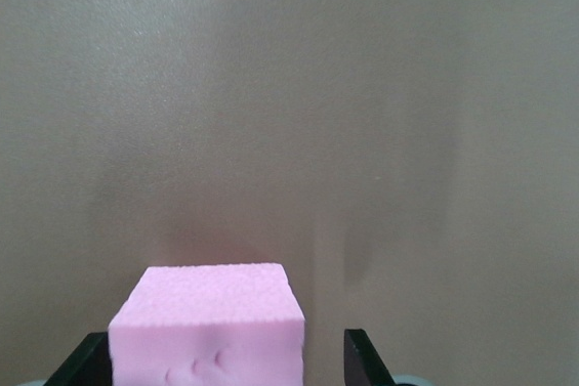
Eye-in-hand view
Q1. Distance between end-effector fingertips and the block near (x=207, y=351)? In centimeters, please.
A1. 4.9 cm.

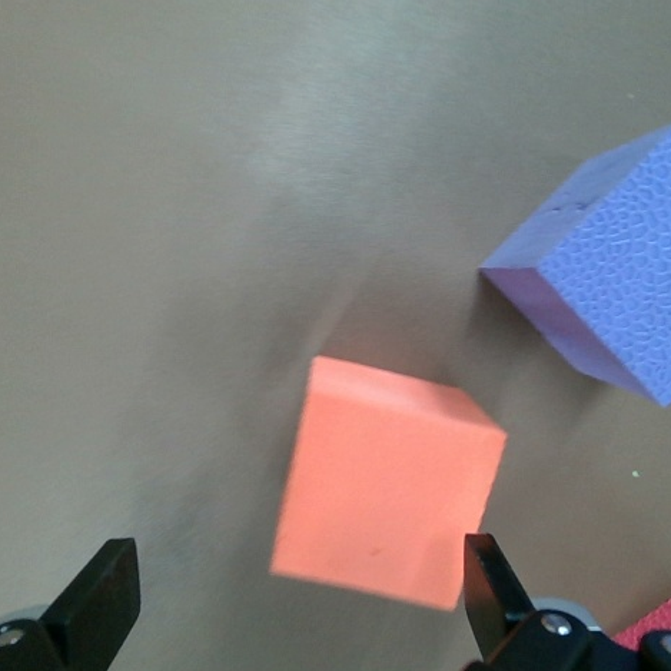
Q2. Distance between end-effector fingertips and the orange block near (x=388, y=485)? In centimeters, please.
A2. 3.2 cm.

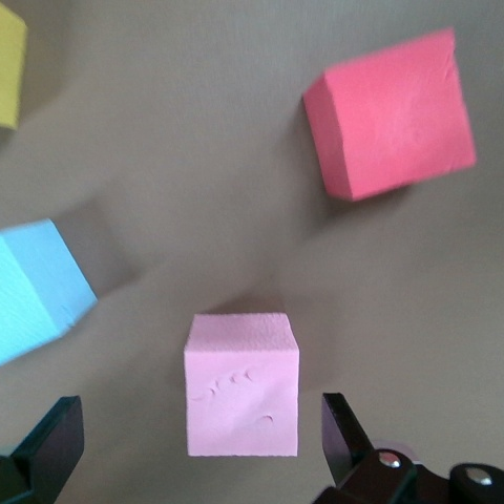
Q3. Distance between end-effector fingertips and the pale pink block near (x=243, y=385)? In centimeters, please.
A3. 4.8 cm.

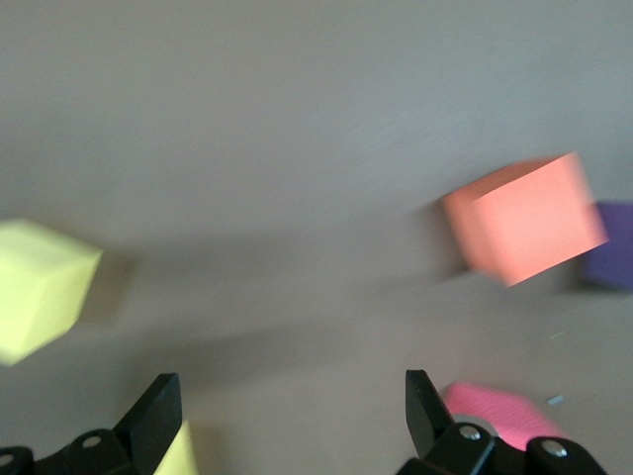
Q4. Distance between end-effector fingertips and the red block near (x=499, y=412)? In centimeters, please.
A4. 19.8 cm.

